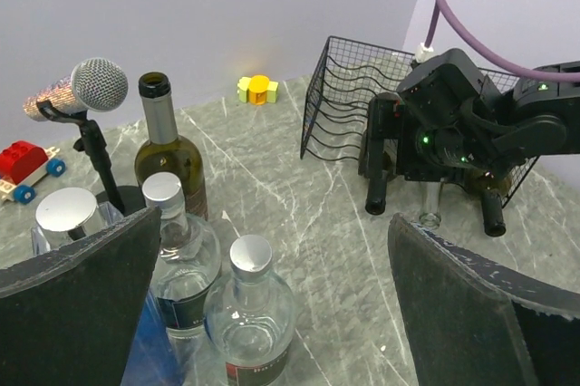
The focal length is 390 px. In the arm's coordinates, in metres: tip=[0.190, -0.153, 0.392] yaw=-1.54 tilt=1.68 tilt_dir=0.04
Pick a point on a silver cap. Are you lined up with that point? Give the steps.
Silver cap: at (252, 249)
Going straight down, the gripper lands: below the image
Offset right in the image ≈ -0.009 m
Offset up in the image ≈ 0.079 m
Image right, in the arm's axes = (cos(yaw), sin(yaw)) = (cos(-1.54), sin(-1.54)) = (0.031, -1.000)
Image up, in the arm's axes = (-sin(yaw), cos(yaw)) = (1.000, 0.031)
Move = offset right · image right + offset up · image up = -0.009 · (0.031, -1.000) + 0.079 · (1.000, 0.031) = (0.079, 0.011) m
Target = tip + move = (0.190, -0.153) + (0.079, 0.011) = (0.269, -0.142) m
Distance to move = √(0.079² + 0.011²) = 0.080 m
Lined up (within 0.02 m)? 0.080 ≥ 0.02, so no
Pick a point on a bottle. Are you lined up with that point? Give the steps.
Bottle: at (169, 154)
Going straight down, the gripper lands: below the image
Offset right in the image ≈ -0.104 m
Offset up in the image ≈ 0.210 m
Image right, in the arm's axes = (cos(yaw), sin(yaw)) = (cos(-1.54), sin(-1.54)) = (0.031, -1.000)
Image up, in the arm's axes = (-sin(yaw), cos(yaw)) = (1.000, 0.031)
Move = offset right · image right + offset up · image up = -0.104 · (0.031, -1.000) + 0.210 · (1.000, 0.031) = (0.207, 0.111) m
Target = tip + move = (0.190, -0.153) + (0.207, 0.111) = (0.397, -0.042) m
Distance to move = √(0.207² + 0.111²) = 0.235 m
Lined up (within 0.02 m)? 0.235 ≥ 0.02, so no
